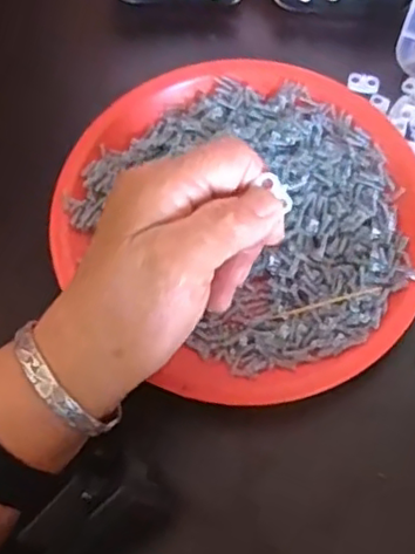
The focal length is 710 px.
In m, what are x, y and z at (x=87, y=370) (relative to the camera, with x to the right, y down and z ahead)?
(-0.044, 0.035, 0.269)

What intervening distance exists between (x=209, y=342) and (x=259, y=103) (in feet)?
0.469

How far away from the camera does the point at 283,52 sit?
0.476 meters

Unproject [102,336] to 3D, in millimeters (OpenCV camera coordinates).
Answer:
(-38, 22, 265)

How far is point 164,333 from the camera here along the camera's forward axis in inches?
10.44

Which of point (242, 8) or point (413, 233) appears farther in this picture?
point (242, 8)

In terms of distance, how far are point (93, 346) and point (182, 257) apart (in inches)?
1.85

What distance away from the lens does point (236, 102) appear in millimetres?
408

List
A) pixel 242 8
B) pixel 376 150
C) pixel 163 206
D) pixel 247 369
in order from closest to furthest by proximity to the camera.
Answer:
pixel 163 206 → pixel 247 369 → pixel 376 150 → pixel 242 8

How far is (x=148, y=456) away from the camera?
0.361 m

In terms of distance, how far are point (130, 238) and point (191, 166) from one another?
0.039 m

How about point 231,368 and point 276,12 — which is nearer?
point 231,368

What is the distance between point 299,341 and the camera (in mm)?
358

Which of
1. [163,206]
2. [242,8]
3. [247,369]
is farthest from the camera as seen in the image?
[242,8]

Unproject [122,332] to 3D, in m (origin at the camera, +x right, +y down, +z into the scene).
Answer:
(-0.031, 0.020, 0.263)

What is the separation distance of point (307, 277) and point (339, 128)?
9.1 centimetres

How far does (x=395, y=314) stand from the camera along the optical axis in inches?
13.81

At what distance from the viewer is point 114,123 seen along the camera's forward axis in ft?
1.317

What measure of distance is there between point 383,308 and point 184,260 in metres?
0.137

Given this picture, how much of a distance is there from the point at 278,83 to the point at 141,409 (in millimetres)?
199

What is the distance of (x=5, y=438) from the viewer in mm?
273

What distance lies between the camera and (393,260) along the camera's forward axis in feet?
1.202

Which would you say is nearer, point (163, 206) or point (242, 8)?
point (163, 206)
